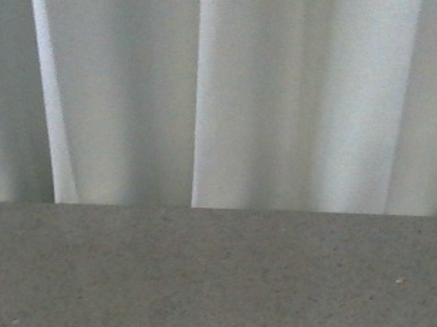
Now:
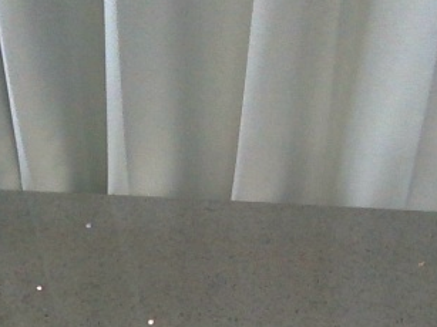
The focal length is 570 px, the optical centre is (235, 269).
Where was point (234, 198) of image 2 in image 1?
[194, 204]
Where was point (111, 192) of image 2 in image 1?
[59, 200]
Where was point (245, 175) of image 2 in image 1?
[205, 179]
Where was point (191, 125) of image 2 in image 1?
[141, 126]
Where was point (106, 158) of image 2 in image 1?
[52, 163]
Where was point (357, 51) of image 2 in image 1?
[324, 38]
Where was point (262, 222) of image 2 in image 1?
[224, 232]
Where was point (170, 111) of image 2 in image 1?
[116, 110]
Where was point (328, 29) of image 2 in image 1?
[289, 13]
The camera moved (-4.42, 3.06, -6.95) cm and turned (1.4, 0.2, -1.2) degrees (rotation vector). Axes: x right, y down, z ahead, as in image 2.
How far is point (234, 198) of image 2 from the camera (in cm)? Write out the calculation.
Match in image 1: (194, 204)
Lens distortion: small
With the camera's turn undone = (194, 204) rotated by (-1.4, -0.2, 1.2) degrees = (193, 217)
Shift in x = 193 - 234 = -41 px
Pixels from centre = 193 - 235 = -42 px
Depth = (focal length * move right - pixels from centre * move ahead) / shift = (570 * (-4.42) - (-42) * (-6.95)) / (-41) = (-2519.4 - 291.9) / (-41) = -2811.3 / (-41) = 68.6 cm
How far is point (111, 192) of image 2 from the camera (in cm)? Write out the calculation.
Match in image 1: (59, 200)
Lens distortion: small
With the camera's turn undone = (59, 200) rotated by (-1.4, -0.2, 1.2) degrees = (59, 210)
Shift in x = 59 - 111 = -52 px
Pixels from centre = 59 - 235 = -176 px
Depth = (focal length * move right - pixels from centre * move ahead) / shift = (570 * (-4.42) - (-176) * (-6.95)) / (-52) = (-2519.4 - 1223.2) / (-52) = -3742.6 / (-52) = 72.0 cm
